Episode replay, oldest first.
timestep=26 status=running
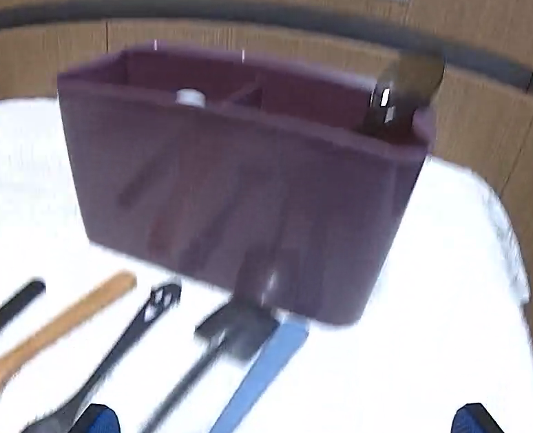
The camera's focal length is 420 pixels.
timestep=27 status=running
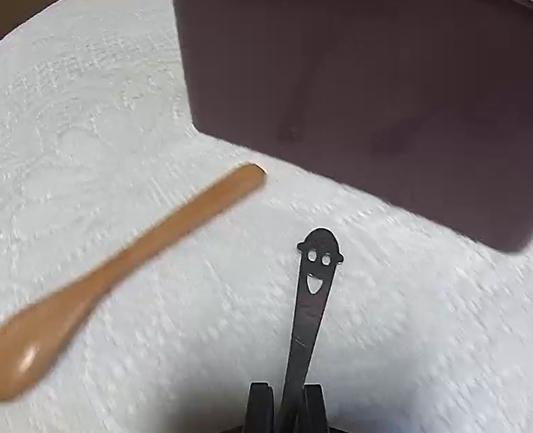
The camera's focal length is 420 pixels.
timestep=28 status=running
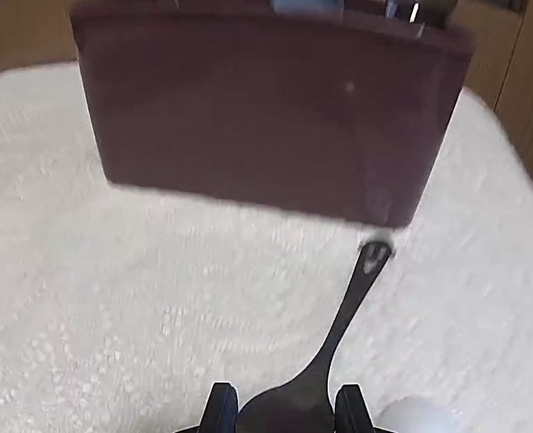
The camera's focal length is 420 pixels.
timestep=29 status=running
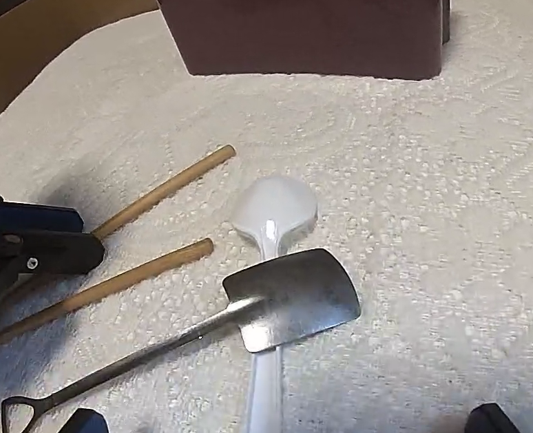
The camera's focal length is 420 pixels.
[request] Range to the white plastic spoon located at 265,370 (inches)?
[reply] 5.0 inches.
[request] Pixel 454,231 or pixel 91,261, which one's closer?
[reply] Pixel 454,231.
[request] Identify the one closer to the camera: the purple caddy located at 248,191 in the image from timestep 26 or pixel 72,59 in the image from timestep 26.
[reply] The purple caddy located at 248,191 in the image from timestep 26.
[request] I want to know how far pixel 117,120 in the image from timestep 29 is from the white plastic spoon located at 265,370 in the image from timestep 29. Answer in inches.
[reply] 8.6 inches.
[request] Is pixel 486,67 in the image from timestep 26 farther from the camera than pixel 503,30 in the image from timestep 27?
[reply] Yes.
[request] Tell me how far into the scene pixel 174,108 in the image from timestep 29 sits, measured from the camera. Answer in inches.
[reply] 10.5 inches.
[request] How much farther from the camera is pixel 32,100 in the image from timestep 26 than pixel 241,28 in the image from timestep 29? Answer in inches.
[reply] 7.8 inches.
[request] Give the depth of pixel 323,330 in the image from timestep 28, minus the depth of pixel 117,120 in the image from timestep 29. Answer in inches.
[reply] -4.5 inches.
